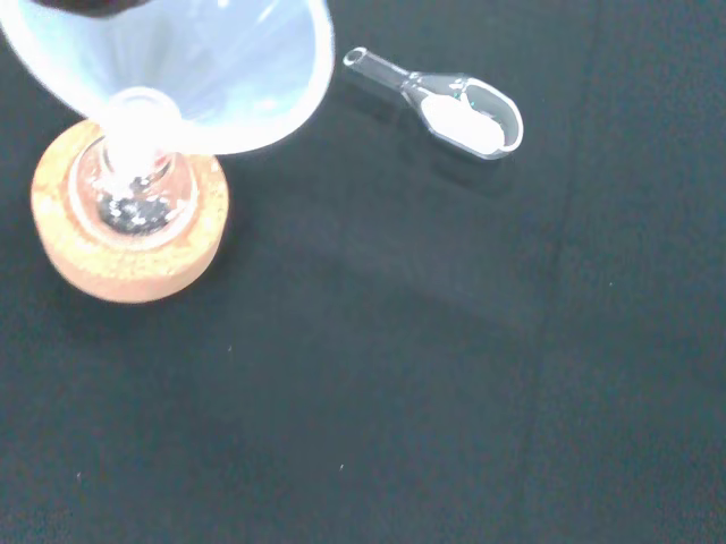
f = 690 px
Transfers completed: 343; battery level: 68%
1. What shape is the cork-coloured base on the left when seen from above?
Round, like a ring
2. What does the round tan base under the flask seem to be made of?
Cork
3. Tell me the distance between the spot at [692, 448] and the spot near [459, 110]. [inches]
8.8 in
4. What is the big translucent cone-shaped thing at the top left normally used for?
Pouring material into narrow openings
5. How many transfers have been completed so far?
So far, 343 transfers have been completed.
